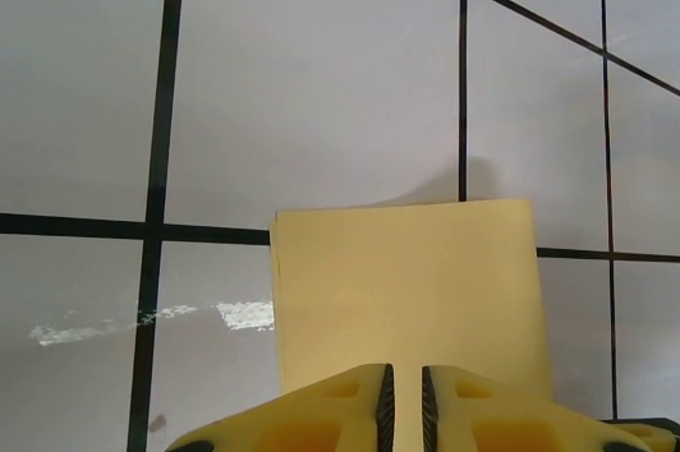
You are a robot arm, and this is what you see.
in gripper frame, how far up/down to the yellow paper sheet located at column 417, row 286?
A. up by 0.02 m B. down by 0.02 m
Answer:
B.
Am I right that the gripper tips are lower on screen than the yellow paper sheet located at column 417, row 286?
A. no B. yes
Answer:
B.
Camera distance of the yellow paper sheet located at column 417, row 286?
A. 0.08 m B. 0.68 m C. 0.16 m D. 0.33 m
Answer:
C.
